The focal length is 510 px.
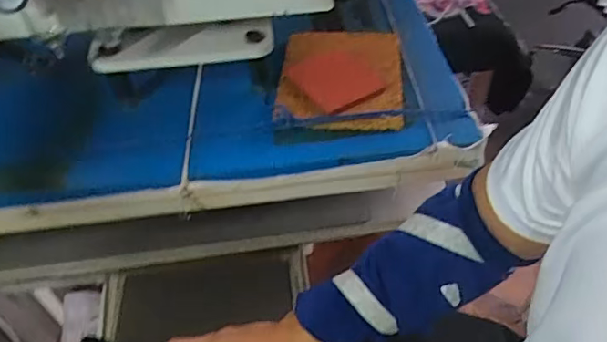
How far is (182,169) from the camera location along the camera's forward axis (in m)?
0.522

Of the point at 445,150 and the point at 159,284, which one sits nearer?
the point at 445,150

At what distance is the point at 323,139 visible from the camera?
21.64 inches

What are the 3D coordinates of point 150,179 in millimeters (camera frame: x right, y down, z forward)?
(-151, 9, 521)

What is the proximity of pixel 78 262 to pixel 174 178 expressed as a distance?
0.681 feet

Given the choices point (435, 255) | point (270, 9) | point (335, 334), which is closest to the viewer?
point (435, 255)

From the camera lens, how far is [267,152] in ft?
1.762

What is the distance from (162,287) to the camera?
0.875 metres

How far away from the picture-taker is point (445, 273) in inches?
16.03

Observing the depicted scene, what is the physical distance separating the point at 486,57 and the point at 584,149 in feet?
4.168

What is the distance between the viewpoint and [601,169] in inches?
9.64

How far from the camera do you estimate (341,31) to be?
68.0cm

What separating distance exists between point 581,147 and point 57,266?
0.587 m

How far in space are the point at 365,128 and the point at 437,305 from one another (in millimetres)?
210

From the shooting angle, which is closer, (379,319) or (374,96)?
(379,319)

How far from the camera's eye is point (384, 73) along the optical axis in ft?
1.972

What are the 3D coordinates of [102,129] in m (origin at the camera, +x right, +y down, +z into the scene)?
(-0.219, -0.044, 0.581)

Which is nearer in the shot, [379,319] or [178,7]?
[379,319]

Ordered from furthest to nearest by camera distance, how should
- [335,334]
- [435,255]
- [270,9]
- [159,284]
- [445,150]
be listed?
[159,284] → [270,9] → [445,150] → [335,334] → [435,255]

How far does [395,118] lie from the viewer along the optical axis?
1.793 ft

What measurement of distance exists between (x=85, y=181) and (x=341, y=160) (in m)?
0.258

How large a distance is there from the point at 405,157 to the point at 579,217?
0.281m

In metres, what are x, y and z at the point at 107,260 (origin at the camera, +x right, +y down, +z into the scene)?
(-0.238, 0.110, 0.631)
